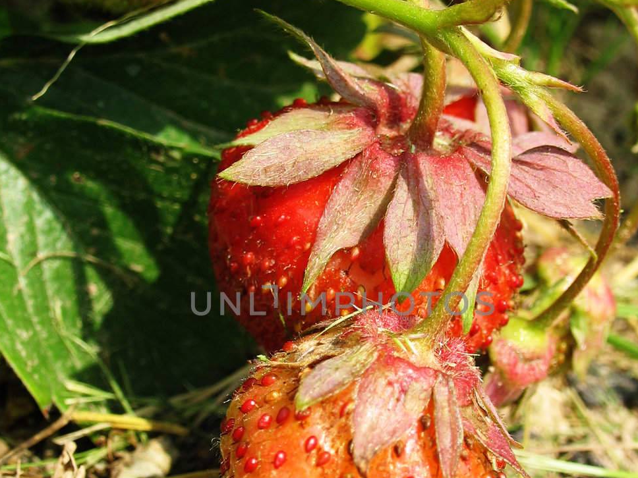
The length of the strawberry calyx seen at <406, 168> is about 4 cm.
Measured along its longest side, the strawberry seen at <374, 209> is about 4 cm.
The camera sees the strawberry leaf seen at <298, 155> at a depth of 15 cm.
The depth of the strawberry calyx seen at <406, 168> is 15 cm.
